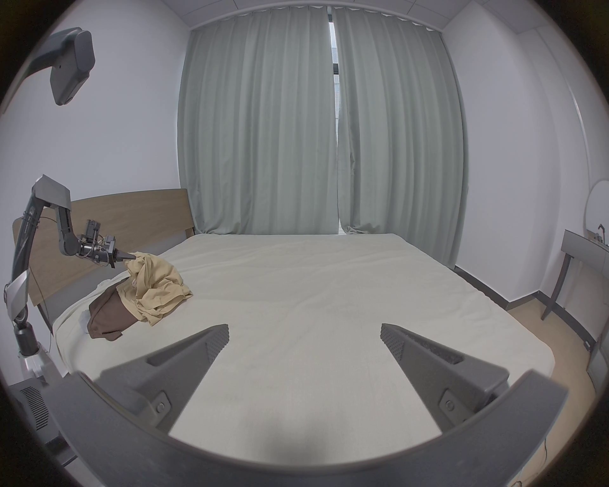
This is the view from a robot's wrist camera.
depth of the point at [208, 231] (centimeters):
149.1
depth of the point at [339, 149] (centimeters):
124.9
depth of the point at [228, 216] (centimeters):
146.7
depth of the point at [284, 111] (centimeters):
113.4
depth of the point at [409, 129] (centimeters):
110.9
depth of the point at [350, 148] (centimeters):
121.4
